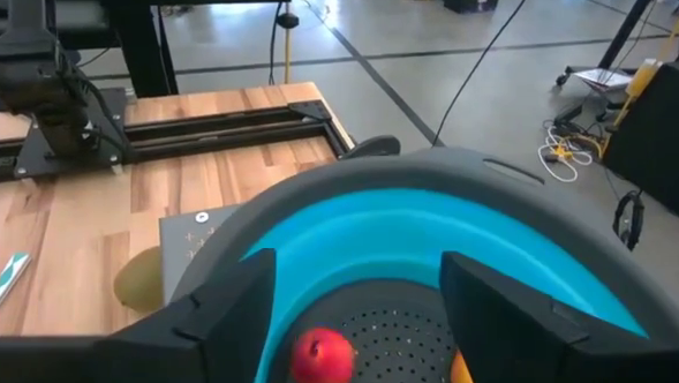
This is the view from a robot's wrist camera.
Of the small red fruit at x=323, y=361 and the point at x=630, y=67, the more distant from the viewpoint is the point at x=630, y=67.
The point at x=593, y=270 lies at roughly 0.2 meters from the camera.
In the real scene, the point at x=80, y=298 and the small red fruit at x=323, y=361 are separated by 0.3 meters, point to point.
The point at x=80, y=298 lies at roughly 0.4 meters from the camera.
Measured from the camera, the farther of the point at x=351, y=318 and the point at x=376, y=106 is the point at x=376, y=106.
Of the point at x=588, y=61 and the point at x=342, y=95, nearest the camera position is the point at x=342, y=95.
